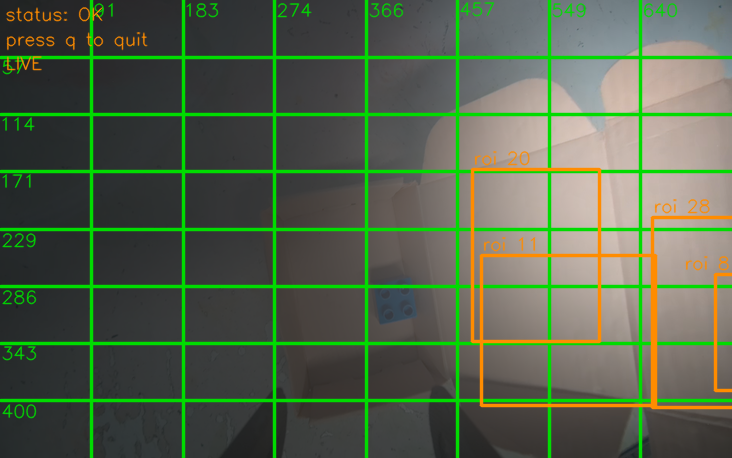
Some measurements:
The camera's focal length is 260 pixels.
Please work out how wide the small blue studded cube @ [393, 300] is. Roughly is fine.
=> 3 centimeters
